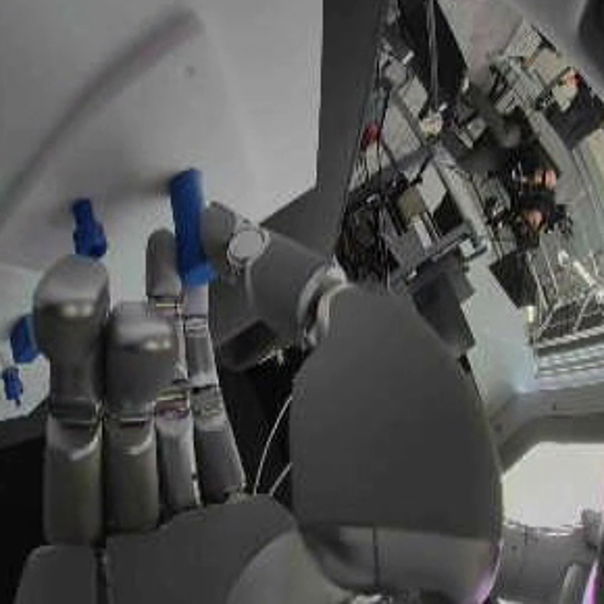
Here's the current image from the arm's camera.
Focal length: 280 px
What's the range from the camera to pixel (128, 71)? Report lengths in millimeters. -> 69 millimeters
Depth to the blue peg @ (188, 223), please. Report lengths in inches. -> 4.7 inches
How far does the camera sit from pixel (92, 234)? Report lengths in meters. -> 0.087 meters
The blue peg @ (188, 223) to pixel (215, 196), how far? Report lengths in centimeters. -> 4.9 centimeters
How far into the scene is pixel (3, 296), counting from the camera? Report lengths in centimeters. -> 9.1 centimeters
